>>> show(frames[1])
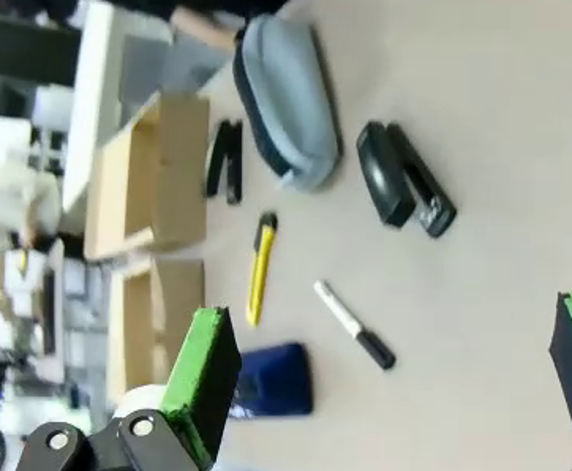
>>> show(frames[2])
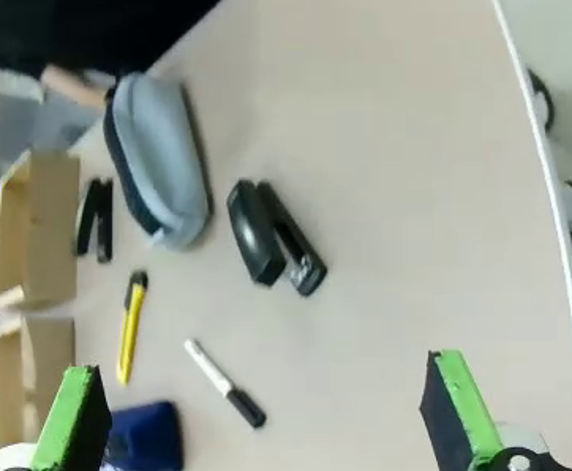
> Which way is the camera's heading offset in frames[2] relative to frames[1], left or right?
right
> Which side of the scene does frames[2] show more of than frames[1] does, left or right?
right
